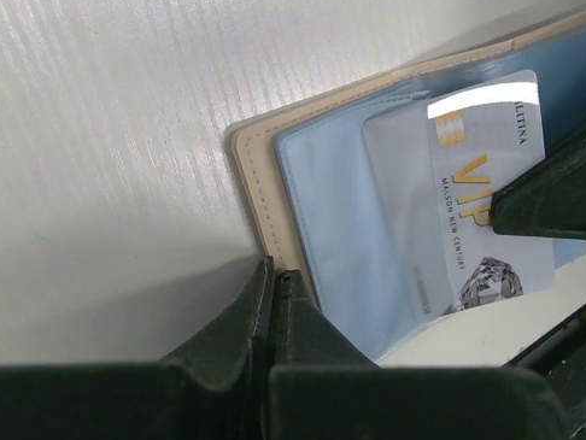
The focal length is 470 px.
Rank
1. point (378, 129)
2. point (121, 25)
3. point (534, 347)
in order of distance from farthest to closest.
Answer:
1. point (534, 347)
2. point (378, 129)
3. point (121, 25)

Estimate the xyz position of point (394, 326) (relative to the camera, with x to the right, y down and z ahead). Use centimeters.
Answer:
(3.8, 3.9, 17.4)

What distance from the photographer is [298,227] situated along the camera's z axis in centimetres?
14.7

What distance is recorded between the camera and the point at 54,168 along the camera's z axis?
0.377 feet

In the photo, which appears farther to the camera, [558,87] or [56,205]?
[558,87]

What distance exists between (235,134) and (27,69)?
2.04 inches

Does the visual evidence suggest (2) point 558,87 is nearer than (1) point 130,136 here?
No

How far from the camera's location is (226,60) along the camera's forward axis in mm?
126

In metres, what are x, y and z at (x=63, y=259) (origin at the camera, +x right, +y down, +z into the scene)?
(-0.059, 0.010, 0.122)

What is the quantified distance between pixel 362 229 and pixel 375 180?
1.7 cm

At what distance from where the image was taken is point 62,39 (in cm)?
10.8

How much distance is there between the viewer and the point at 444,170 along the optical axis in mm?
154

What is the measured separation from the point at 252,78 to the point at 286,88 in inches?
0.43

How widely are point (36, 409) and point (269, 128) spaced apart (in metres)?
0.111

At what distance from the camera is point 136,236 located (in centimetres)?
12.9

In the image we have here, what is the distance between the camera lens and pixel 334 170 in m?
0.146

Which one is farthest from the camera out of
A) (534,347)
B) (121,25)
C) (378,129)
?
(534,347)

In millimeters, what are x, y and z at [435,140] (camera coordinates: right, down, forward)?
(46, -25, 150)

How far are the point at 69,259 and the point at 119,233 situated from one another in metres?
0.014

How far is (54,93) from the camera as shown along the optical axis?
110 mm

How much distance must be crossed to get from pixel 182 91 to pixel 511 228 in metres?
0.113

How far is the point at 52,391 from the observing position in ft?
0.109

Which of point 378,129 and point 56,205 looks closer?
point 56,205
